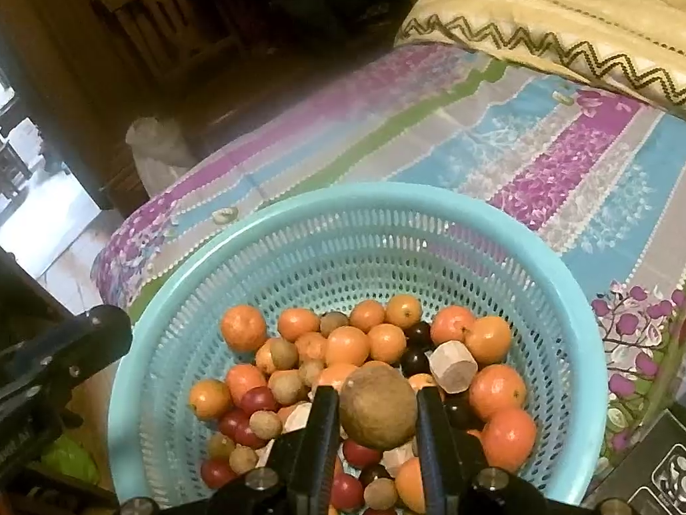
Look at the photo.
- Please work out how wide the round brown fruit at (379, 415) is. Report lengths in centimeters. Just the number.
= 2
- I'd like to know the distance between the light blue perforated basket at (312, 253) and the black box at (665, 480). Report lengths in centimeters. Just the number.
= 34
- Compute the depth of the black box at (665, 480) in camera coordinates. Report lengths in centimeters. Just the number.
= 16
